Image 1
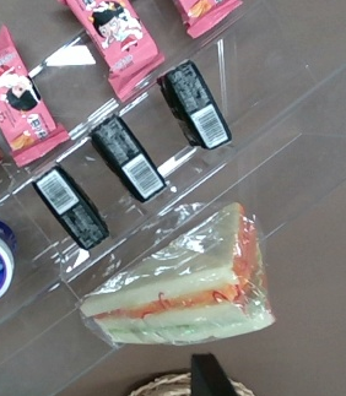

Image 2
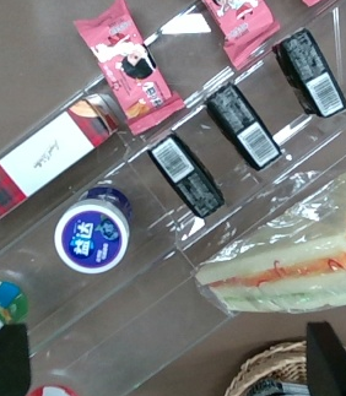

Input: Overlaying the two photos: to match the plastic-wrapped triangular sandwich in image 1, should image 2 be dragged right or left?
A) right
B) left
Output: B
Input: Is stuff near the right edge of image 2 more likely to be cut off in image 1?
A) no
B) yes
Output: A
